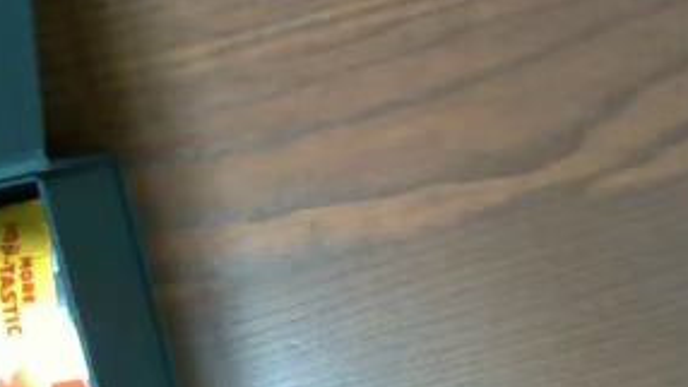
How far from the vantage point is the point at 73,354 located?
8.68 inches

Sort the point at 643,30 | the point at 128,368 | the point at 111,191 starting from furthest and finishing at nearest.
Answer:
the point at 643,30 > the point at 111,191 > the point at 128,368

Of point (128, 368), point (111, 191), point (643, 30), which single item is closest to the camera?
point (128, 368)

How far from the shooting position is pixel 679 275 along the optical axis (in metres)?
0.30

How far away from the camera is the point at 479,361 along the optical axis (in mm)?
299

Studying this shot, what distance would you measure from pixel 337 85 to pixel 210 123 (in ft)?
0.16

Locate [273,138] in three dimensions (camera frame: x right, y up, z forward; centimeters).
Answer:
(-2.6, 2.0, 28.6)

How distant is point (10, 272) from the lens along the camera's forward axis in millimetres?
219

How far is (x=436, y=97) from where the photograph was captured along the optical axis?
288 millimetres

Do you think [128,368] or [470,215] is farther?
[470,215]

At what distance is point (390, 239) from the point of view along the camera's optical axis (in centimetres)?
29.2

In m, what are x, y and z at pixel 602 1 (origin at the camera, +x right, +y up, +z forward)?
(0.094, 0.070, 0.287)

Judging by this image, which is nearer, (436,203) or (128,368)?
(128,368)

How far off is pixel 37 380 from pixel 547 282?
183mm

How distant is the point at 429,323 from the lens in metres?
0.30

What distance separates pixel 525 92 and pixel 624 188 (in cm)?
5.2

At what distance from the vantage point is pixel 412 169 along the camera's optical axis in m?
0.29

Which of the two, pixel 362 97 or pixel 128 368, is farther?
pixel 362 97

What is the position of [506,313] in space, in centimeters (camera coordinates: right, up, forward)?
(6.2, -4.6, 29.8)

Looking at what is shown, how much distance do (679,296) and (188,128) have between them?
0.644 feet

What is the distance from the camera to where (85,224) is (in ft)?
0.77

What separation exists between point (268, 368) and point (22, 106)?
0.14 metres

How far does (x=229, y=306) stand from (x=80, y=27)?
115 millimetres
